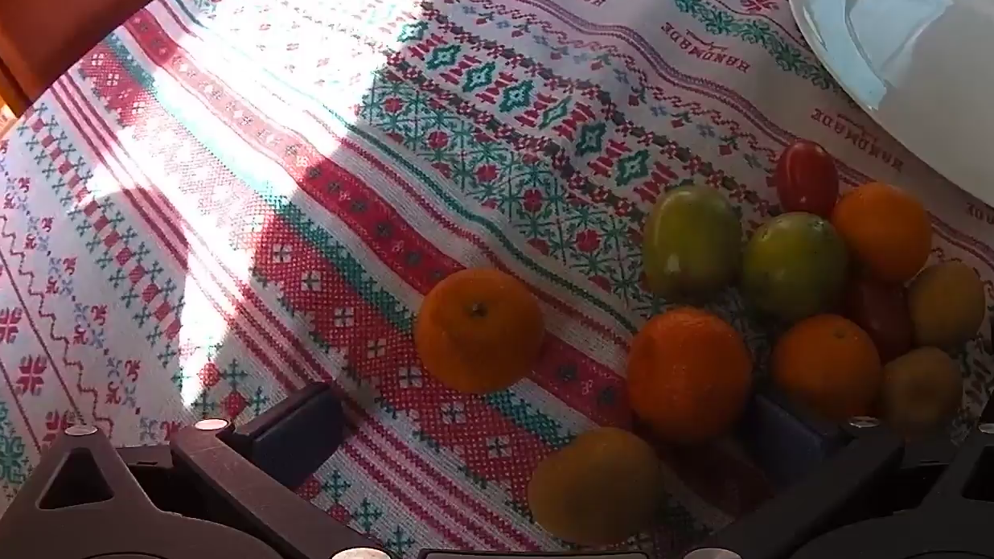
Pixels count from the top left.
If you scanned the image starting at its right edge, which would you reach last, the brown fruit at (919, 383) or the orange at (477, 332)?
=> the orange
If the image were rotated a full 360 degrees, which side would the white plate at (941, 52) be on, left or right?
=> right
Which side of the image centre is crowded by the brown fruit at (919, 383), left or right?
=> right
